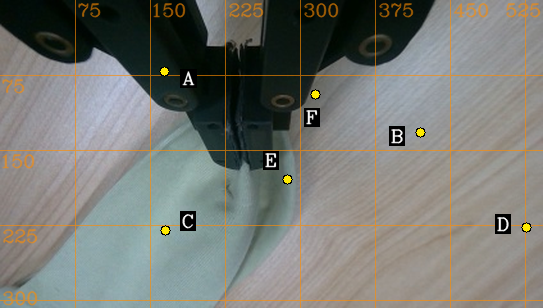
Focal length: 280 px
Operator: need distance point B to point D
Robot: Around 8.2 cm.
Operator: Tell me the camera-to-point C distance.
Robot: I'd estimate 12.2 cm.
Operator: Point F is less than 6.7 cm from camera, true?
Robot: nope
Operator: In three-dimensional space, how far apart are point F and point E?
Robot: My estimate is 3.9 cm.
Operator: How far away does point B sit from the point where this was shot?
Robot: Somewhere near 12.8 cm.
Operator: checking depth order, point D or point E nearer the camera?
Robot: Point E sits closer.
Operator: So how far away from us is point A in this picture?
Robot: About 6.2 cm.
